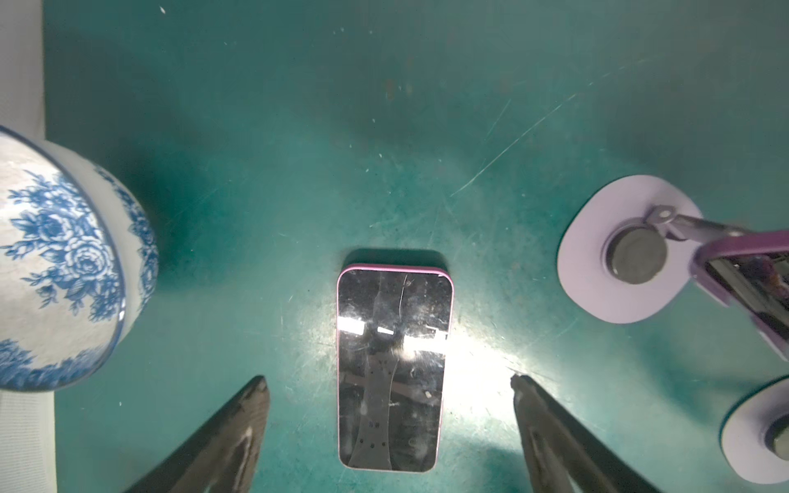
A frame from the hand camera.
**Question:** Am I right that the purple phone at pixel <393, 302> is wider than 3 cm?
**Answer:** Yes.

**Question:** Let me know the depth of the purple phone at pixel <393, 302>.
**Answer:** Approx. 17.0 cm.

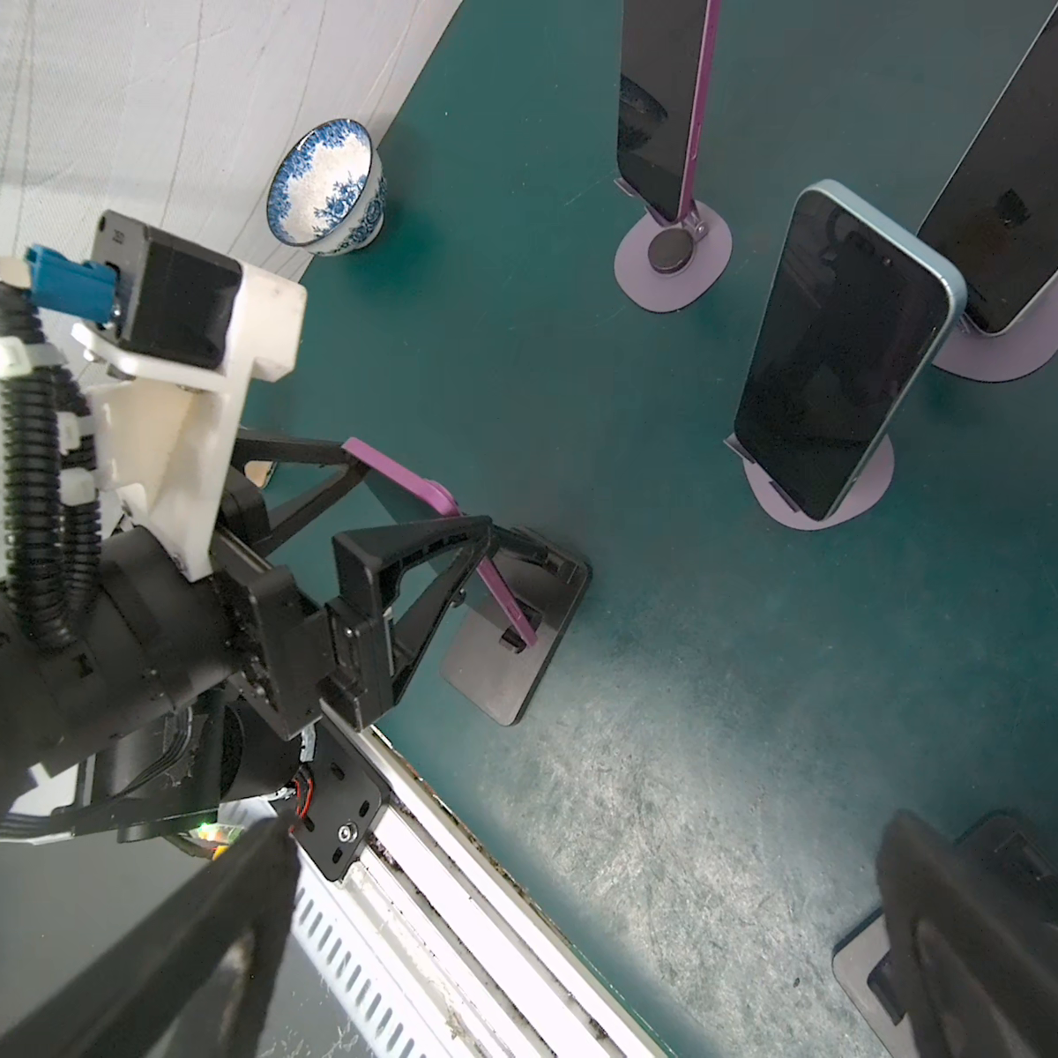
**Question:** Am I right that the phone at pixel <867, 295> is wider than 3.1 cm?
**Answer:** Yes.

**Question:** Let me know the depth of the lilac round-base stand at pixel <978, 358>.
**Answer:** Approx. 34.6 cm.

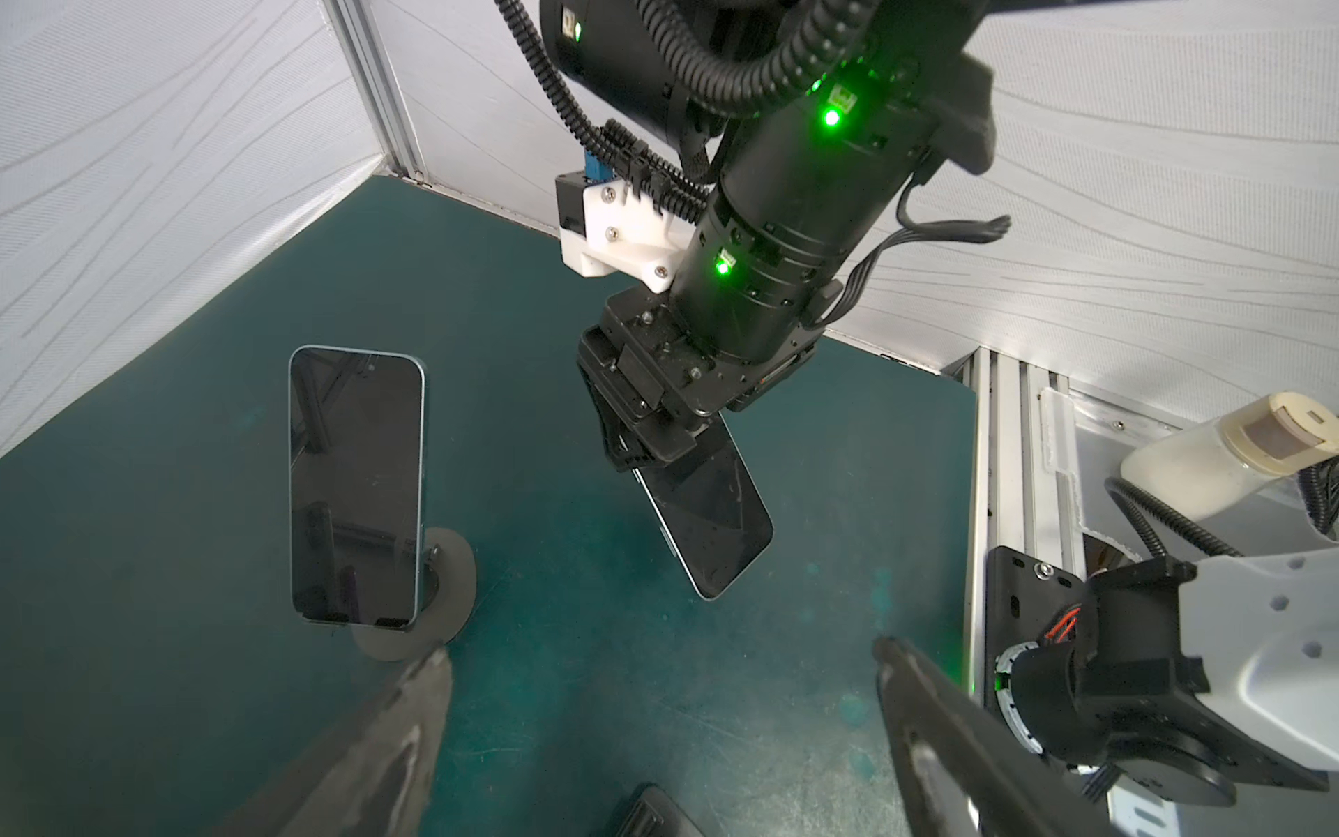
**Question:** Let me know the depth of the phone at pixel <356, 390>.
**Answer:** Approx. 24.7 cm.

